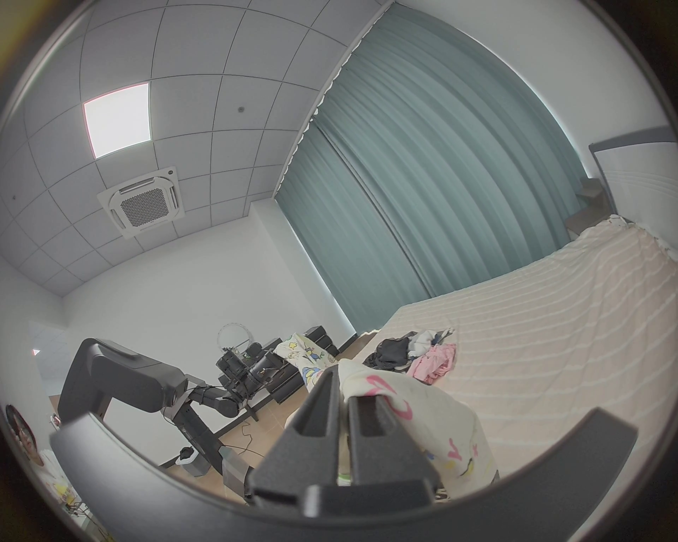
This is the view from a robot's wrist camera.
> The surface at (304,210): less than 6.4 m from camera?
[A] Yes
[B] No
A
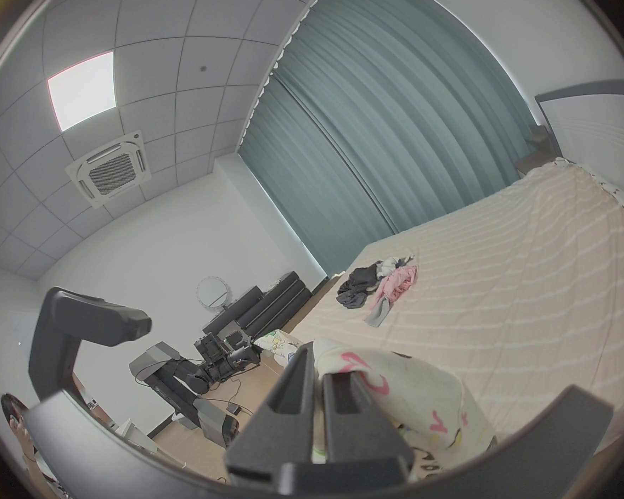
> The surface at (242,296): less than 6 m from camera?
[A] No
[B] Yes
B
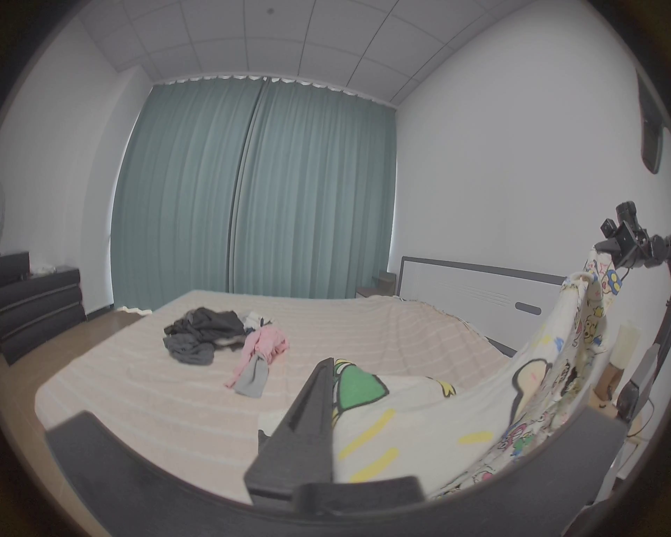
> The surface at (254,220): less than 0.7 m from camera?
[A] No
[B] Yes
A
